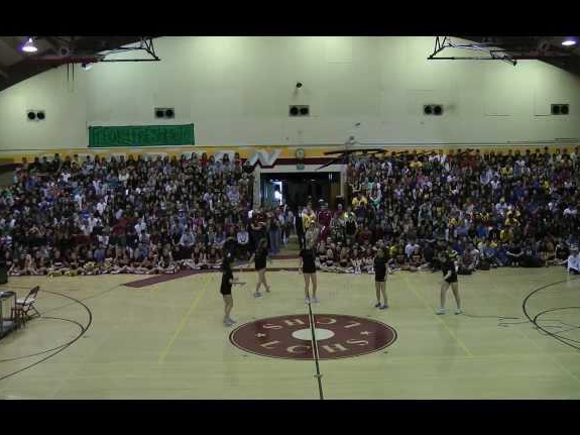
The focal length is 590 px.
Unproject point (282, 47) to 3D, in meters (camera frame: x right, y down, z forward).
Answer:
(-0.34, -8.13, 28.44)

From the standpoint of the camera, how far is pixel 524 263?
20017 mm

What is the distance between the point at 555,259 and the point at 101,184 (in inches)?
707

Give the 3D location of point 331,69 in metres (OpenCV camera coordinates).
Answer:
(1.99, -7.14, 28.55)

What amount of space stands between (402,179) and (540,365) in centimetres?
1576

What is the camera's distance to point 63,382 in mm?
9514

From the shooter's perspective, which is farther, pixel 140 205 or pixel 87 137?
pixel 87 137

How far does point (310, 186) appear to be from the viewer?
28.9 metres

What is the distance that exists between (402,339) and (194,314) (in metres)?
5.06

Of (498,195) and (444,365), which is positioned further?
(498,195)

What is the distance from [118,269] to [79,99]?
11.9m

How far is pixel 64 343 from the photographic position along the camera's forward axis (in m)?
11.7

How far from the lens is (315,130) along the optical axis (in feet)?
93.8

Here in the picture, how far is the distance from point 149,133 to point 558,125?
64.6 ft

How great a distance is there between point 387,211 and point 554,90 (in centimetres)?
1233

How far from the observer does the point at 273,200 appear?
29279mm

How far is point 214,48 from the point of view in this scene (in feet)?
93.3

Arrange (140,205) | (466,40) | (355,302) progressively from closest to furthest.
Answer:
(355,302) → (140,205) → (466,40)

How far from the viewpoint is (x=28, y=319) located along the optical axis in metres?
13.7

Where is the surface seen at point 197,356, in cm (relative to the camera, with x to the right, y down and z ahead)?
(-168, 252, 1073)

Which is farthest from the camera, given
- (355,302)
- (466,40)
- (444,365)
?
(466,40)

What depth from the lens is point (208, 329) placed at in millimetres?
12616

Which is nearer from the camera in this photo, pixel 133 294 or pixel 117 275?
pixel 133 294
